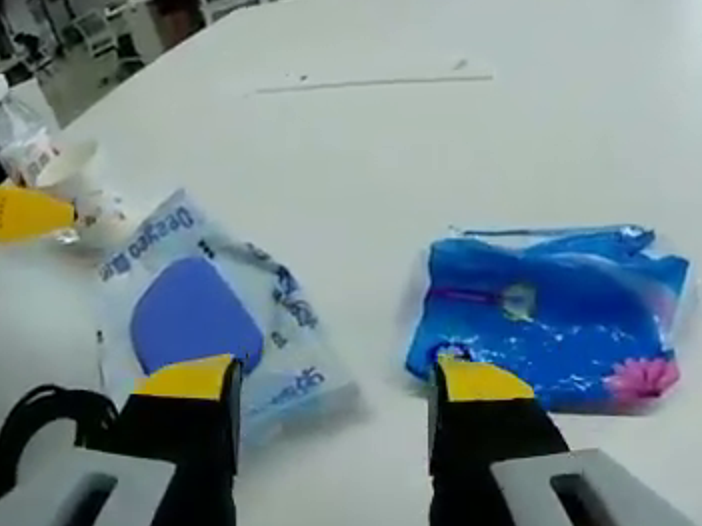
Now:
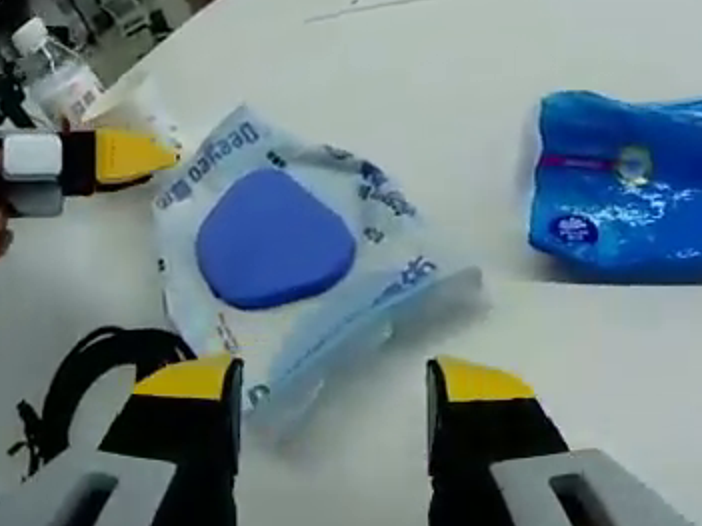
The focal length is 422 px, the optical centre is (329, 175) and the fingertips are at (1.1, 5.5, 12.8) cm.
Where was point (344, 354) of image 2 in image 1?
[240, 444]
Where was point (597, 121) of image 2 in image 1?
[484, 264]
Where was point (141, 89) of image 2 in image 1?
[92, 160]
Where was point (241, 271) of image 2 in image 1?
[167, 352]
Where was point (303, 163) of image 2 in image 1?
[229, 255]
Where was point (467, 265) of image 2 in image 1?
[349, 381]
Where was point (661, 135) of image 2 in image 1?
[548, 276]
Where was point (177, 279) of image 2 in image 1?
[112, 351]
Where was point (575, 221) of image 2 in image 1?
[453, 349]
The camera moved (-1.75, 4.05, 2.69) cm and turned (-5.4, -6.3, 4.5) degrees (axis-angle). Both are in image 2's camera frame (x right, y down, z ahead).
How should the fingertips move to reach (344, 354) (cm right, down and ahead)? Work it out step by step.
Match in image 1: (240, 444)
Lens distortion: too large to triangulate
Estimated depth ~ 14.1 cm
Right of the camera ~ 0.5 cm
Down from the camera ~ 6.4 cm
Offset = (right, down, depth) - fingertips = (0.5, 6.4, 14.1) - (1.1, 5.5, 12.8) = (-0.6, 0.9, 1.3) cm
Between the fingers? maybe
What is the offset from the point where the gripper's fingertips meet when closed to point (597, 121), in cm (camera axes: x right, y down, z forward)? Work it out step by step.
Match in image 1: (484, 264)
Lens distortion: too large to triangulate
Estimated depth ~ 14.8 cm
Right of the camera ~ 11.1 cm
Down from the camera ~ -2.3 cm
Offset = (right, down, depth) - fingertips = (11.1, -2.3, 14.8) - (1.1, 5.5, 12.8) = (10.0, -7.8, 2.0) cm
Between the fingers? no
